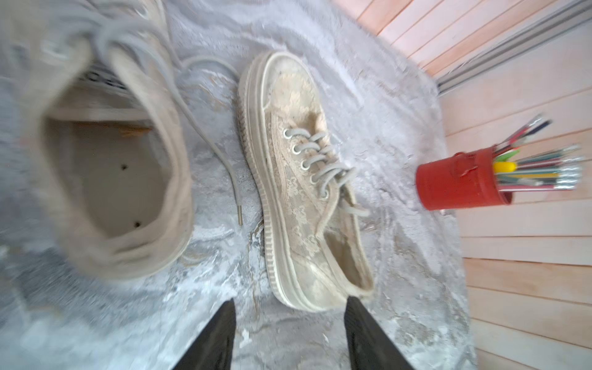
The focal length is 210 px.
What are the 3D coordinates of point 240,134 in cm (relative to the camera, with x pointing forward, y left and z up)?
(22.0, 5.3, 5.5)

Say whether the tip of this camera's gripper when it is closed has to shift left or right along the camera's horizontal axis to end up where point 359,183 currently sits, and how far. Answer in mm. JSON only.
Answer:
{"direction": "right", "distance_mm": 105}

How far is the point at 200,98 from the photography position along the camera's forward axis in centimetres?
20.7

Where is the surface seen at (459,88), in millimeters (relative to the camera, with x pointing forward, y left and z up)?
(554, -452, 254)

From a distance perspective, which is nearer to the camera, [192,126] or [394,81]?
[192,126]

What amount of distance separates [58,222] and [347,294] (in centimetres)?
18.5

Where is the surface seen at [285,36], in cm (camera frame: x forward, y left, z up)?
(28.0, 0.7, 19.3)

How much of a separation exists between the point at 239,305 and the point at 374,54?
45.2 cm

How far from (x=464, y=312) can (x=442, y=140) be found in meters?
0.362

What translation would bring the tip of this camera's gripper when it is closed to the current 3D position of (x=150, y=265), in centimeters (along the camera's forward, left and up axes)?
(2.0, 7.8, 1.1)

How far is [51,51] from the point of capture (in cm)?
8.8

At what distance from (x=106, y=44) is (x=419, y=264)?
1.513 ft

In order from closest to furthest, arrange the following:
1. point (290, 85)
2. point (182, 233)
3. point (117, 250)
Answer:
point (117, 250) → point (182, 233) → point (290, 85)

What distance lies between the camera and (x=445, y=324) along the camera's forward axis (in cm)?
38.9

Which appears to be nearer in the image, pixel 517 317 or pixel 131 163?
pixel 131 163

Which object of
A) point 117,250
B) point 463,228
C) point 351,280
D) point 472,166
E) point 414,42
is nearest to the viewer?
point 117,250

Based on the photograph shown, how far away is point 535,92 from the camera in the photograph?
448mm

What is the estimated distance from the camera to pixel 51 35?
3.47 inches

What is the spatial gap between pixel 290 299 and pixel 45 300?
172 millimetres

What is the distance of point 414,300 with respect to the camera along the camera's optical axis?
0.347m

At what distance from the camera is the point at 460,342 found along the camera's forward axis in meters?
0.409

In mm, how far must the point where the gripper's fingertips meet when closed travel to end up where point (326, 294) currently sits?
93

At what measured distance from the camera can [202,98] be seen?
0.208 meters

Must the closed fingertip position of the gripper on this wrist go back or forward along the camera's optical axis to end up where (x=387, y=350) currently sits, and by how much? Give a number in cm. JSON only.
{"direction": "back", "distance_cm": 3.2}

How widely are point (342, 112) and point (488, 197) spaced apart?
10.21 inches

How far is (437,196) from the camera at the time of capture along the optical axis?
37.5 cm
